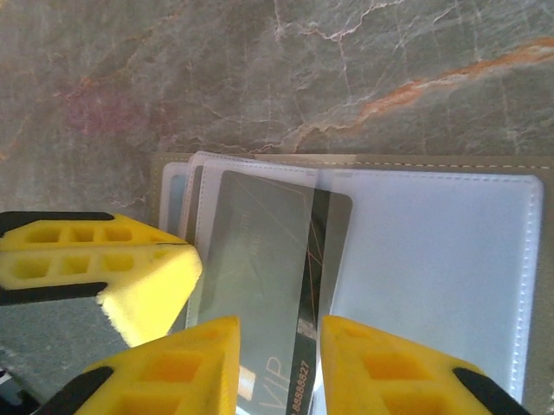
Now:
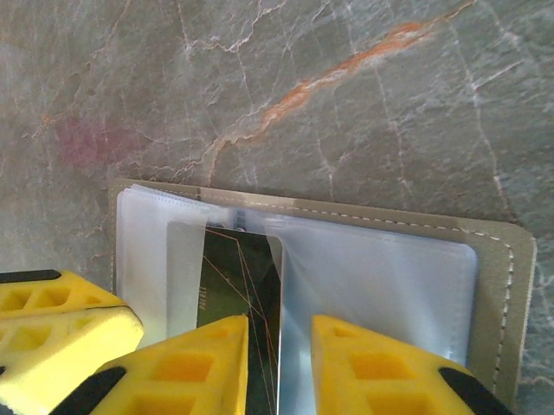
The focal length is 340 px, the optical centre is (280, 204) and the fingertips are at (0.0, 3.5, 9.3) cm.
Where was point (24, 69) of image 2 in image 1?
[65, 26]
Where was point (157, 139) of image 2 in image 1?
[227, 117]
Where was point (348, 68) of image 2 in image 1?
[469, 74]
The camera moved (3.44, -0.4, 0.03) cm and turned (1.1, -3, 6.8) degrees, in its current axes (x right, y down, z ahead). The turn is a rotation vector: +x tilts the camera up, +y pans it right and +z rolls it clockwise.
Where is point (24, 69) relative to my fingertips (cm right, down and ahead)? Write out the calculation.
In image 1: (65, 26)
Lens distortion: small
Corrected for the turn = (65, 26) rotated by (-1.1, 3, -6.8) degrees = (73, 64)
Shift in x = 73 - 24 = 49 px
Pixels from centre = 73 - 280 = -207 px
Depth = (focal length · move right - pixels from centre · move ahead) / shift = (340 · 3.44 - (-207) · 0.03) / 49 = (1169.6 - (-6.21)) / 49 = 1175.81 / 49 = 24.0 cm
Right of the camera ≈ -18.3 cm
Down from the camera ≈ -9.7 cm
From the fingertips = (right, down, depth) - fingertips = (-18.3, -9.7, 24.0) - (0.0, 3.5, 9.3) = (-18.3, -13.2, 14.7) cm
Between the fingers? no
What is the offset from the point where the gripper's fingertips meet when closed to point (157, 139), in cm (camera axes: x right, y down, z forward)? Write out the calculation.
In image 1: (227, 117)
Lens distortion: small
Corrected for the turn = (227, 117) rotated by (-1.1, 3, -6.8) degrees = (236, 130)
Shift in x = 236 - 157 = 79 px
Pixels from centre = 236 - 280 = -44 px
Depth = (focal length · move right - pixels from centre · move ahead) / shift = (340 · 3.44 - (-44) · 0.03) / 79 = (1169.6 - (-1.32)) / 79 = 1170.92 / 79 = 14.8 cm
Right of the camera = (x - centre x) · depth / focal length = (157 - 280) · 14.8 / 340 = -5.4 cm
Down from the camera = (y - centre y) · depth / focal length = (139 - 204) · 14.8 / 340 = -2.8 cm
From the fingertips = (right, down, depth) - fingertips = (-5.4, -2.8, 14.8) - (0.0, 3.5, 9.3) = (-5.4, -6.3, 5.5) cm
Between the fingers? no
